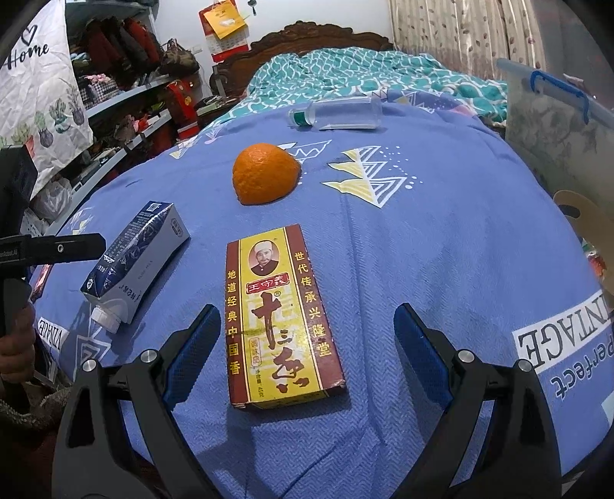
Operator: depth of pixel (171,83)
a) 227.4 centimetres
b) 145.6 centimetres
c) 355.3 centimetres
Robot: b
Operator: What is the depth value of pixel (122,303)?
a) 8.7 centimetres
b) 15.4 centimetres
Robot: b
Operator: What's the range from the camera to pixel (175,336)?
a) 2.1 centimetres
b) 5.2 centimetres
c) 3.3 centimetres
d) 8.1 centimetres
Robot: d
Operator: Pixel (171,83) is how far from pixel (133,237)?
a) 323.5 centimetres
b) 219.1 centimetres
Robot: b
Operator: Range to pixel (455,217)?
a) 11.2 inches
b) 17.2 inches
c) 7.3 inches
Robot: c
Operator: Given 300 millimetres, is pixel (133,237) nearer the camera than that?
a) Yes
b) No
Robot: a
